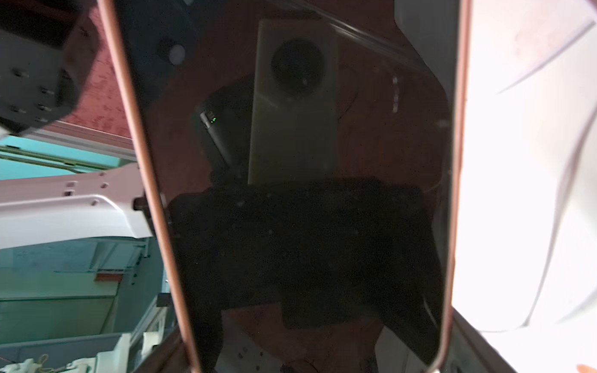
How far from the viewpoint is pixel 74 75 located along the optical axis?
0.597 ft

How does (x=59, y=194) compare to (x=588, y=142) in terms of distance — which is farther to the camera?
(x=59, y=194)

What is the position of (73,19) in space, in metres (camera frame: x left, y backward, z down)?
(0.128, -0.167, -0.089)

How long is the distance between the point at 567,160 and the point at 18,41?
0.959 ft

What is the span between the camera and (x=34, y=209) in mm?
277

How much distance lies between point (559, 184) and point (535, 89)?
0.179 feet

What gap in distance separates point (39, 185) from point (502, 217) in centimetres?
38.6

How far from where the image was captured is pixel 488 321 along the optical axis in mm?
166

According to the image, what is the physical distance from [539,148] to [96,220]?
35.6 centimetres

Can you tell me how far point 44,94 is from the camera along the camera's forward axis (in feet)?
0.582

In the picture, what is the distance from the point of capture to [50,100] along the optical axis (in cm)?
18.0

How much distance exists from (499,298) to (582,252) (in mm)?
47

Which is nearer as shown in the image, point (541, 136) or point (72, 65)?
point (541, 136)

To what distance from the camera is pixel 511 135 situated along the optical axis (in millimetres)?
166

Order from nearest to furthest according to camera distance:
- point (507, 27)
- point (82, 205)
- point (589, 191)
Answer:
point (589, 191) < point (507, 27) < point (82, 205)

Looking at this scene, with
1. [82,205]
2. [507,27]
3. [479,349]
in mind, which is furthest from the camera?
[82,205]

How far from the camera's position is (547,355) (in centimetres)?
14.2

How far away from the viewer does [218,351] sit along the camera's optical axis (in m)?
0.079

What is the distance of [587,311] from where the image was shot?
13.1 cm

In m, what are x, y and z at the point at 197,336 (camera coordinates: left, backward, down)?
(0.025, -0.077, 0.034)

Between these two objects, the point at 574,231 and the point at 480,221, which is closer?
the point at 574,231

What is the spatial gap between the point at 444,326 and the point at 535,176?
0.129 meters

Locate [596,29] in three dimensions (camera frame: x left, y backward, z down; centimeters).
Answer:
(-16.0, -13.7, -7.8)
